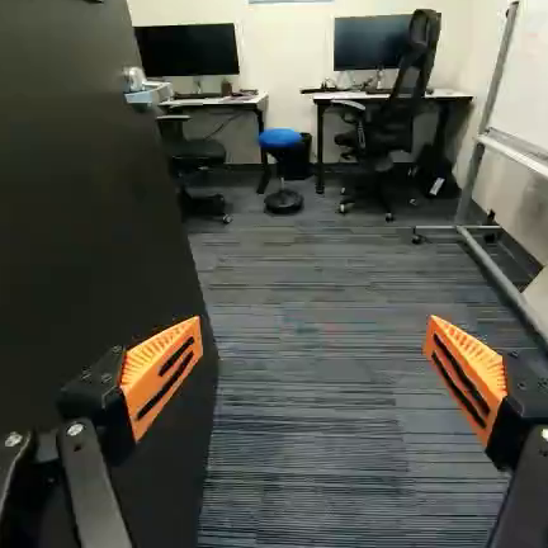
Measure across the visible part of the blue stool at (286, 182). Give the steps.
Real span ≈ 63.8 cm
Endpoints: (281, 129), (289, 213)
Span in pixels = √((289 − 281)² + (213 − 129)²) = 84 px
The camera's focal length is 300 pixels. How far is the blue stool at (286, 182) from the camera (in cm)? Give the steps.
Depth = focal length × real span / span in pixels = 300 × 63.8 / 84 = 227.9 cm
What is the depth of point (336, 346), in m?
1.320
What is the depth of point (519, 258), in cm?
179.3
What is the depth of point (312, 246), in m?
2.029
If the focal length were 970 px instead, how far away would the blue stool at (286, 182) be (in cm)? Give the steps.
Depth = focal length × real span / span in pixels = 970 × 63.8 / 84 = 736.7 cm
